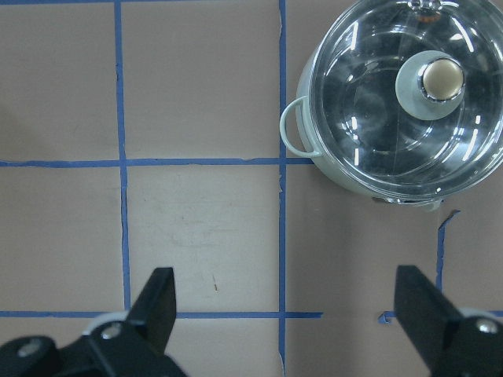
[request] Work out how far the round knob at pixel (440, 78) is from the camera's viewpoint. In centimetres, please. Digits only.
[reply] 34.3
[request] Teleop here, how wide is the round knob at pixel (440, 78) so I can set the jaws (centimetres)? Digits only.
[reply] 3.7
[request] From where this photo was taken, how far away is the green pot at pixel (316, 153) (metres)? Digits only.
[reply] 0.423
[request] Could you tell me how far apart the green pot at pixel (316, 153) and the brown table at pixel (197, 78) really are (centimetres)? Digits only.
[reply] 22.9
